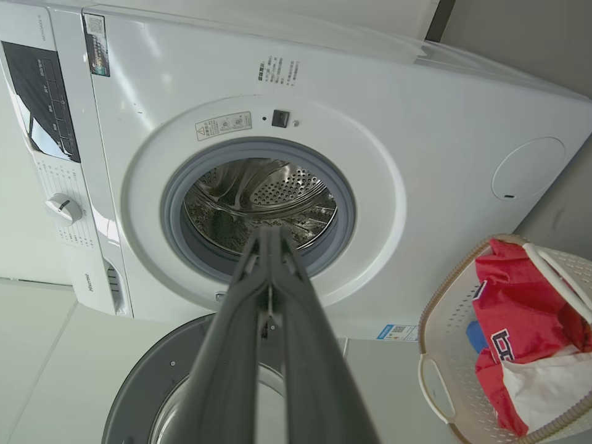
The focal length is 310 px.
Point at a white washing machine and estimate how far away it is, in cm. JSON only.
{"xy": [222, 122], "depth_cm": 41.6}
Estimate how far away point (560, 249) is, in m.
0.475
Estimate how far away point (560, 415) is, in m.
0.358
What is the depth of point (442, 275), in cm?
60.2
